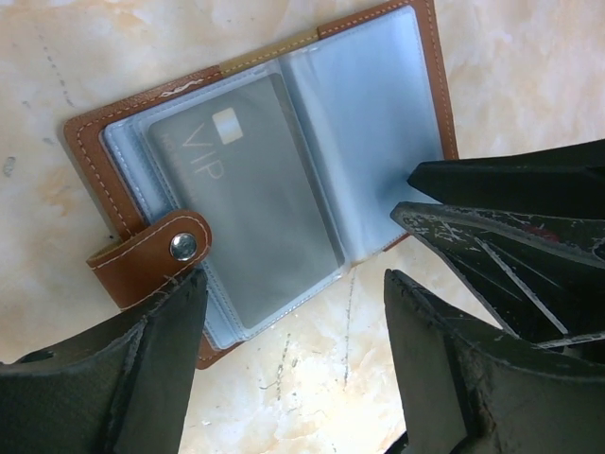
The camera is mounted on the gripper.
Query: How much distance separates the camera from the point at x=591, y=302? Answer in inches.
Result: It's roughly 6 inches from the lens.
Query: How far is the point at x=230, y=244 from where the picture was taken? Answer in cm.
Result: Its depth is about 15 centimeters.
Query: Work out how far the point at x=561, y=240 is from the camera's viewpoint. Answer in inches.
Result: About 5 inches.
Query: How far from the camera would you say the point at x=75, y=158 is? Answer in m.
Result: It's roughly 0.13 meters from the lens.
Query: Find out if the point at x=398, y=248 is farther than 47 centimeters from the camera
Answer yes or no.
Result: no
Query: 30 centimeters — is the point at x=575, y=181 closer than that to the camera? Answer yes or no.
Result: yes
